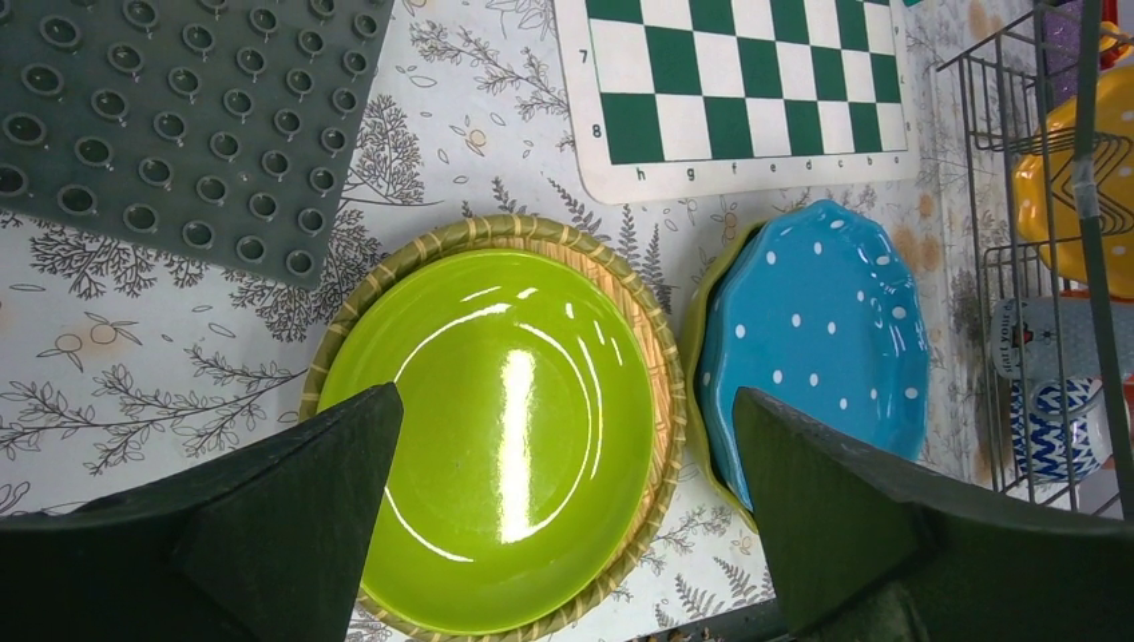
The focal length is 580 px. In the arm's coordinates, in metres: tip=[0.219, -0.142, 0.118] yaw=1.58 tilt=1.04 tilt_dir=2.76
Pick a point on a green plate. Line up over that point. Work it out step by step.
Green plate: at (498, 337)
Spot straight below the gripper: (438, 385)
Offset right in the picture ≈ 0.026 m
Offset up in the picture ≈ 0.019 m
Picture right, in the arm's axes = (cos(yaw), sin(yaw)) = (cos(1.58), sin(1.58)) = (-0.009, 1.000)
Picture up, in the arm's axes = (-sin(yaw), cos(yaw)) = (-1.000, -0.009)
Move = offset right × picture right + offset up × picture up = 0.026 × (-0.009, 1.000) + 0.019 × (-1.000, -0.009) = (-0.019, 0.026) m
New position = tip + move = (0.219, -0.142) + (-0.019, 0.026) = (0.200, -0.116) m
Distance to move = √((-0.019)² + 0.026²) = 0.032 m
Lined up already (within 0.02 m)? 0.032 ≥ 0.02, so no
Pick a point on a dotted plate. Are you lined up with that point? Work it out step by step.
Dotted plate: at (816, 331)
Spot straight below the gripper: (438, 385)
Offset right in the picture ≈ 0.225 m
Offset up in the picture ≈ 0.026 m
Picture right, in the arm's axes = (cos(yaw), sin(yaw)) = (cos(1.58), sin(1.58)) = (-0.009, 1.000)
Picture up, in the arm's axes = (-sin(yaw), cos(yaw)) = (-1.000, -0.009)
Move = offset right × picture right + offset up × picture up = 0.225 × (-0.009, 1.000) + 0.026 × (-1.000, -0.009) = (-0.028, 0.225) m
New position = tip + move = (0.219, -0.142) + (-0.028, 0.225) = (0.191, 0.083) m
Distance to move = √((-0.028)² + 0.225²) = 0.227 m
Lined up (within 0.02 m)? 0.227 ≥ 0.02, so no
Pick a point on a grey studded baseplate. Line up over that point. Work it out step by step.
Grey studded baseplate: at (182, 103)
Spot straight below the gripper: (438, 385)
Offset right in the picture ≈ -0.087 m
Offset up in the picture ≈ 0.095 m
Picture right, in the arm's axes = (cos(yaw), sin(yaw)) = (cos(1.58), sin(1.58)) = (-0.009, 1.000)
Picture up, in the arm's axes = (-sin(yaw), cos(yaw)) = (-1.000, -0.009)
Move = offset right × picture right + offset up × picture up = -0.087 × (-0.009, 1.000) + 0.095 × (-1.000, -0.009) = (-0.094, -0.088) m
New position = tip + move = (0.219, -0.142) + (-0.094, -0.088) = (0.125, -0.230) m
Distance to move = √((-0.094)² + (-0.088)²) = 0.129 m
Lined up already (within 0.02 m)? 0.129 ≥ 0.02, so no
